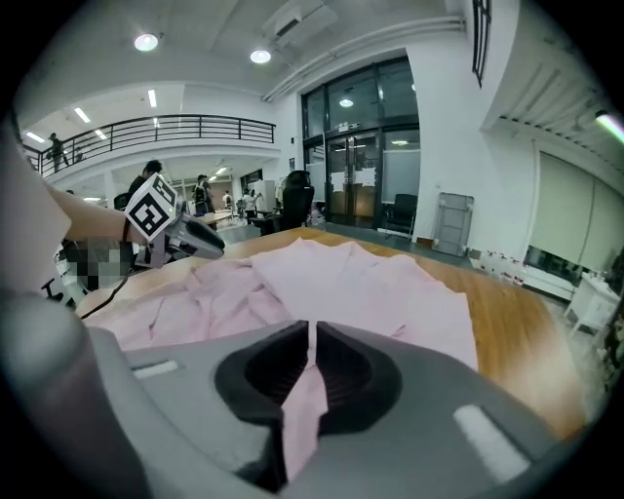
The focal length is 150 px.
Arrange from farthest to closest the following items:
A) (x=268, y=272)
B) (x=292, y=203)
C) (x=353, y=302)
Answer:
(x=292, y=203) → (x=268, y=272) → (x=353, y=302)

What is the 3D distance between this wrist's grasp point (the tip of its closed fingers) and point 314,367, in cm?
8.6

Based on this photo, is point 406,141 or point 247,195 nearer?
point 406,141

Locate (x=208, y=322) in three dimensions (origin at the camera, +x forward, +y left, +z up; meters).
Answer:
(0.178, 0.156, -0.108)

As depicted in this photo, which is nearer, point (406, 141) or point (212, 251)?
point (212, 251)

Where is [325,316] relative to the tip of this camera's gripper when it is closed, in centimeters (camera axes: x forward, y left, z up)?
(10.2, -2.5, -4.6)

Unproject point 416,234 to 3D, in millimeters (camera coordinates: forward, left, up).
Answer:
(2699, -2168, 324)

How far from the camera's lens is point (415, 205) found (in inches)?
104.10

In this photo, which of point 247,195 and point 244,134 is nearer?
point 244,134

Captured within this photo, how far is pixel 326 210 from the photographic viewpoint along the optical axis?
4487 mm

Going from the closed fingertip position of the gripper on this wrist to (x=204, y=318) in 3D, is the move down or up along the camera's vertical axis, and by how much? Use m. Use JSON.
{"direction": "down", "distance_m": 0.054}

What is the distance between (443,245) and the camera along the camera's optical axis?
2261 mm

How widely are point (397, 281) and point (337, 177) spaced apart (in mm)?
4287

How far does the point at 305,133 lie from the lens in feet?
13.630

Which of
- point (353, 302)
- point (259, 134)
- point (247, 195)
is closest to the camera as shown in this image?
point (353, 302)

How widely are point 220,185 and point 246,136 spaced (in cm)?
257.3

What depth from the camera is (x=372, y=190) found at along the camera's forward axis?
3398 millimetres

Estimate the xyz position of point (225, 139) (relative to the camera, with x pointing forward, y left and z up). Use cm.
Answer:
(336.9, 258.7, 326.2)

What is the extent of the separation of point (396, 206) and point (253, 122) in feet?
17.306

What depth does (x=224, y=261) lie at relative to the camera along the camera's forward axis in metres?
0.346

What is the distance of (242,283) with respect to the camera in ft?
0.939

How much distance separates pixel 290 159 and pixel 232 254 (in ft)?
16.789

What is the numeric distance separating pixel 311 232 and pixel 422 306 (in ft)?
1.807

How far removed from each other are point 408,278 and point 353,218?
3982mm

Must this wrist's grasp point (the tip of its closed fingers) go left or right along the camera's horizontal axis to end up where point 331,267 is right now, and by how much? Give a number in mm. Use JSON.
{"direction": "right", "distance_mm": 51}

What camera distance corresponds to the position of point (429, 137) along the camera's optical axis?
1945mm

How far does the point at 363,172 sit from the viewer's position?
134.36 inches
